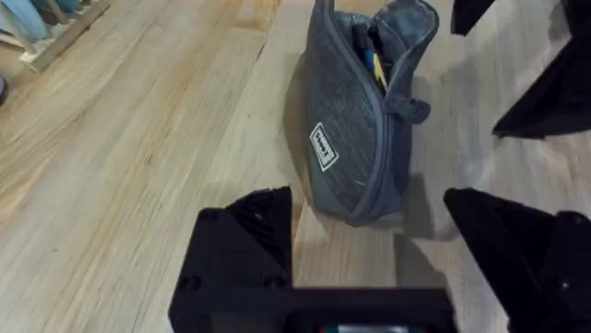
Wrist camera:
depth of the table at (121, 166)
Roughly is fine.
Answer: Looks like 30 centimeters.
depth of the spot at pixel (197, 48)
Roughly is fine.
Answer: Looks like 38 centimeters.
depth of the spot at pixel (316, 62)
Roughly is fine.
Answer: Looks like 28 centimeters.
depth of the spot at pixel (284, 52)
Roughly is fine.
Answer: Looks like 39 centimeters.
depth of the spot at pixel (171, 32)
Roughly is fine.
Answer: Looks like 39 centimeters.
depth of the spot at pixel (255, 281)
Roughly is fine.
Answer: Looks like 8 centimeters.
